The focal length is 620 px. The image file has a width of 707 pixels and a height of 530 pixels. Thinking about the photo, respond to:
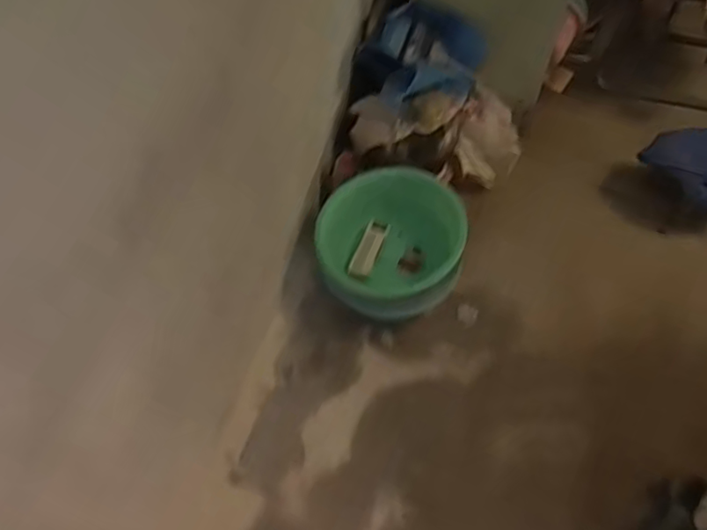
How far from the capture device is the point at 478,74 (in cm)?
183.2

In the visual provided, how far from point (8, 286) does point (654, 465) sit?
1.348 meters

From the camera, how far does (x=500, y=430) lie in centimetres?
140.7

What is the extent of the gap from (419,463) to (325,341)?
1.183ft

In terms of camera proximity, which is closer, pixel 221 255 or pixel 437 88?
pixel 221 255

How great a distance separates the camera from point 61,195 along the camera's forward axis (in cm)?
57.7

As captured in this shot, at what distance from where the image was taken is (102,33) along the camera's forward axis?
22.13 inches

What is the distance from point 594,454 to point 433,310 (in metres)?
0.499

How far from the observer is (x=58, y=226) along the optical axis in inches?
23.14

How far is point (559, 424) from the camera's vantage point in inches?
55.38

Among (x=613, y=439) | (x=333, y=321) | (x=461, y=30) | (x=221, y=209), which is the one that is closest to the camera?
(x=221, y=209)

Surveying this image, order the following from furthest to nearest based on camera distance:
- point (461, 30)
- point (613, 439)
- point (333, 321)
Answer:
point (461, 30), point (333, 321), point (613, 439)

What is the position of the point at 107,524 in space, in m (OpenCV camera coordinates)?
(-0.340, 0.360, 0.874)

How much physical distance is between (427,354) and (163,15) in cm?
107.2

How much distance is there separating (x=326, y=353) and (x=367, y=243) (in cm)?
29.5

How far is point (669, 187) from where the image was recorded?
1.769 metres

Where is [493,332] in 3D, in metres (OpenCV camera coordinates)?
(0.356, 0.171, 1.551)

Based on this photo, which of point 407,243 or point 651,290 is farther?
point 651,290

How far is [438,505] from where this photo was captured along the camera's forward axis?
1297mm

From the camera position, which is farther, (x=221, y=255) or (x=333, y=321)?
(x=333, y=321)

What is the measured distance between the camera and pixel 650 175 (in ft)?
5.793

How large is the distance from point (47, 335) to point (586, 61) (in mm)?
2017

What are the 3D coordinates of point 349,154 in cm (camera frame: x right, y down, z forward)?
(-0.9, -29.9, 165.3)
